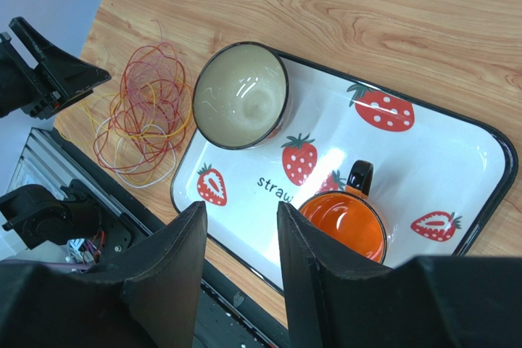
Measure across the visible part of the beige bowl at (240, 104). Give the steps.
Real size: about 12.7 cm
Edge pixels: (241, 42), (241, 148)
Size in the image = 148 - 42 = 106 px
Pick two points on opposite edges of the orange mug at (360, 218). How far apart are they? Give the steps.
Real size: about 6.4 cm
Edge pixels: (338, 190), (386, 251)
Size in the image = sqrt((386 - 338)^2 + (251 - 190)^2) = 78 px
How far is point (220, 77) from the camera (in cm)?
40.4
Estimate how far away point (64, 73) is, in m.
0.39
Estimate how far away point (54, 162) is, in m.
0.66
